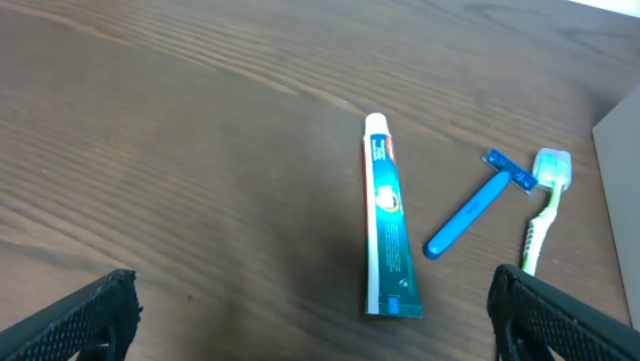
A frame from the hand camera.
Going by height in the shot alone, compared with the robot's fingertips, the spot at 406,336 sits lower.
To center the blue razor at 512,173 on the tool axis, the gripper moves 16 cm to the right and 6 cm down.
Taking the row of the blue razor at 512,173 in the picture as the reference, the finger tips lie below it.
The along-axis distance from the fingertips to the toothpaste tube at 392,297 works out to 8 cm.
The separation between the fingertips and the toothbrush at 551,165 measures 27 cm.
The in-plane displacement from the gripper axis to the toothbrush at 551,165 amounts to 19 cm to the right and 6 cm down.
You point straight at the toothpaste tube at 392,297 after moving 5 cm to the right and 9 cm down.
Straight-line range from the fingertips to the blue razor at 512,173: 24 cm.
